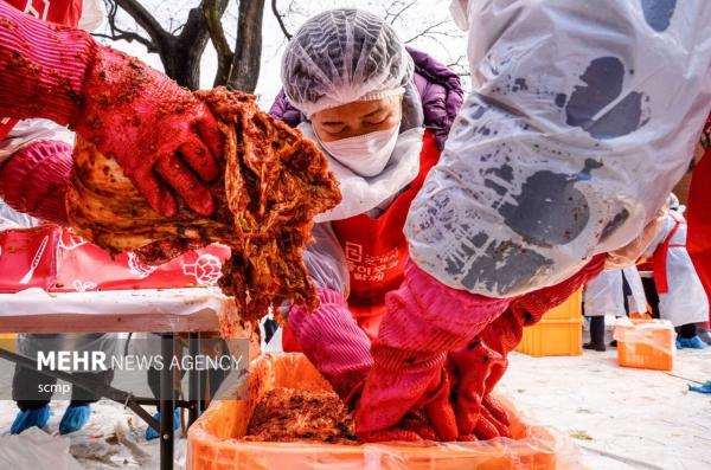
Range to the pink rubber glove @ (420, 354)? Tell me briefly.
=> 99 cm.
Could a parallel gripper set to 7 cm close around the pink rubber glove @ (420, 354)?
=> No.
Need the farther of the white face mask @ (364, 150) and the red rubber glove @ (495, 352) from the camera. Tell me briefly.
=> the white face mask
